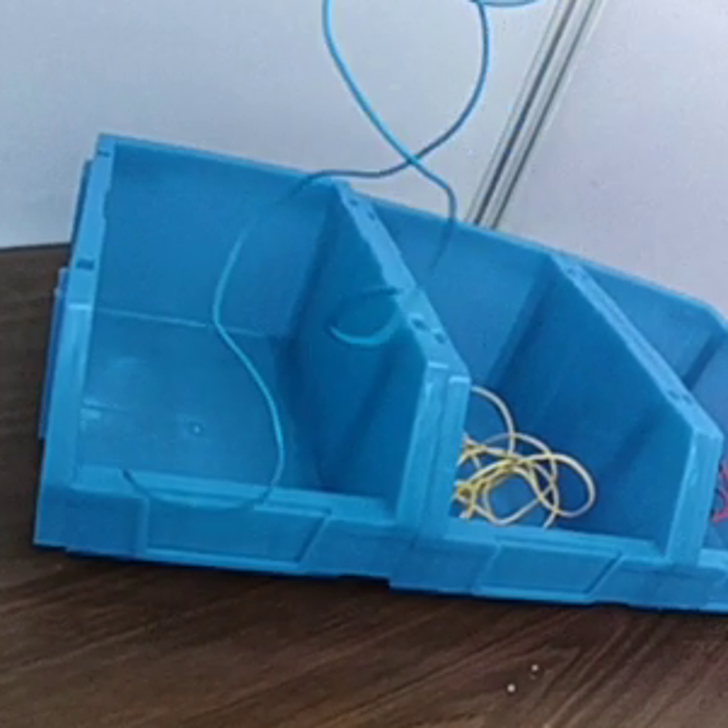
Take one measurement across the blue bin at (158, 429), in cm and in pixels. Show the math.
True size ≈ 15.4 cm
Edges: (53, 336), (444, 405)
Apparent size = √((444 - 53)² + (405 - 336)²) = 397 px
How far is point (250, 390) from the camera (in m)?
0.47
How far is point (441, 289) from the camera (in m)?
0.51
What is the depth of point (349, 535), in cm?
32.9
